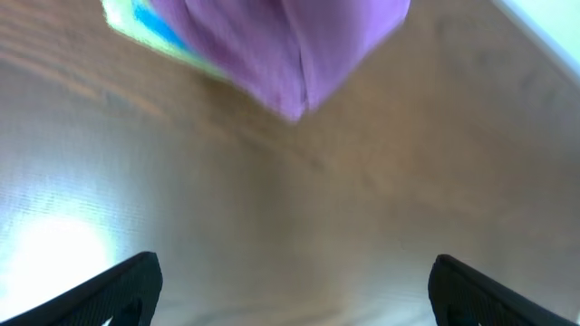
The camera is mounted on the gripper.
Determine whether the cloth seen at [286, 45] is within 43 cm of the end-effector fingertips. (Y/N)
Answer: Y
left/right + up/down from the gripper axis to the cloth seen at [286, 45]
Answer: left: 0.4 cm, then up: 5.4 cm
